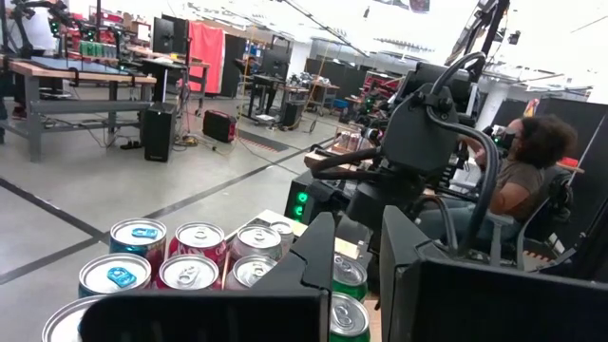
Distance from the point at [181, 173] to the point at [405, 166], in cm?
339.8 cm
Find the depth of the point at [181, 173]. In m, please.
3.351 m
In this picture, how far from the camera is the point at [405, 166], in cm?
27.3 cm
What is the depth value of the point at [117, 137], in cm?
374.3 cm
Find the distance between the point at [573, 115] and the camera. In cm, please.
330.7 cm
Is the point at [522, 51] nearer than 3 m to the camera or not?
no
